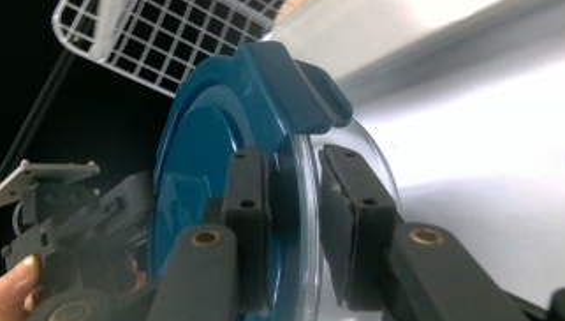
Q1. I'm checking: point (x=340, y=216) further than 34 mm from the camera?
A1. yes

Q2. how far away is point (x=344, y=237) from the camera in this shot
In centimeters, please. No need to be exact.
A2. The camera is 8 cm from point (x=344, y=237).

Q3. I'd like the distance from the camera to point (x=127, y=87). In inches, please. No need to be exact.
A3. I'd say 51 in.

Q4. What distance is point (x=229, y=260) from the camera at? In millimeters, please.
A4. Around 62 mm.

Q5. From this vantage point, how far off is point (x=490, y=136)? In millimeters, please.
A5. It's about 187 mm away.

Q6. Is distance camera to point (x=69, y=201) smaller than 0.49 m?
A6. yes

